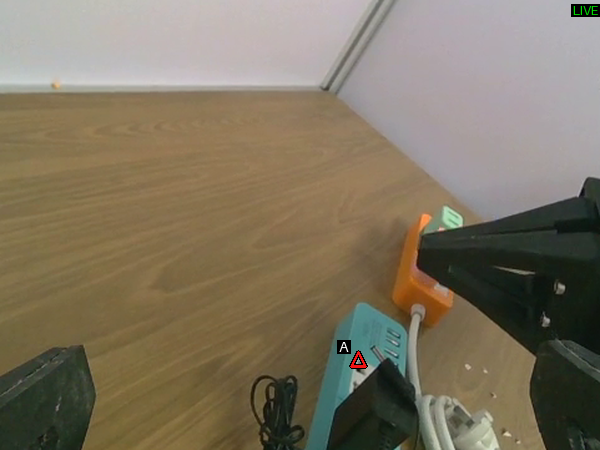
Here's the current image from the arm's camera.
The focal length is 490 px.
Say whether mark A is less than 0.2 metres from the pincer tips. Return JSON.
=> {"estimate": false}
